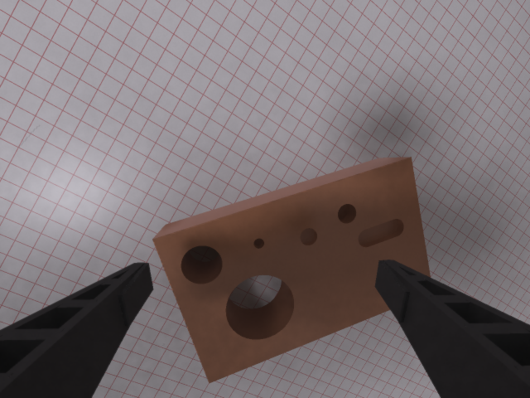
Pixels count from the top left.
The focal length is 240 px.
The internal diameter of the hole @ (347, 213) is 0.01 m.
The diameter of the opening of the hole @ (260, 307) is 0.04 m.
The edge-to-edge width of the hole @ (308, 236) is 0.01 m.
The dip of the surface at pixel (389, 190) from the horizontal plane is 0°.
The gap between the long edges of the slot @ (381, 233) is 0.01 m.
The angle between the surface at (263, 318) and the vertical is 0°.
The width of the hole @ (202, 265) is 0.02 m.
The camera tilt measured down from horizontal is 77°.
